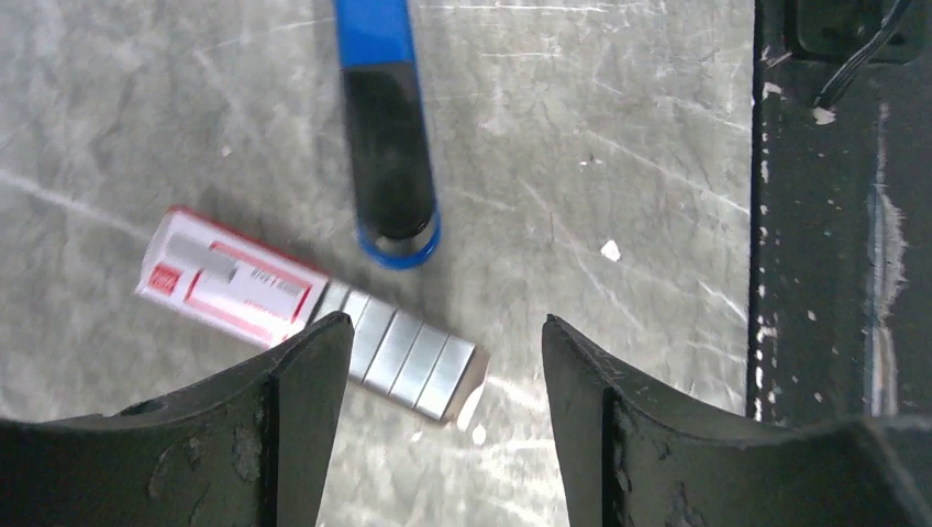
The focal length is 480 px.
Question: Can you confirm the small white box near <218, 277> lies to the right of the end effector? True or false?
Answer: False

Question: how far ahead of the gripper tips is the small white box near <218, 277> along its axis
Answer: 3.4 cm

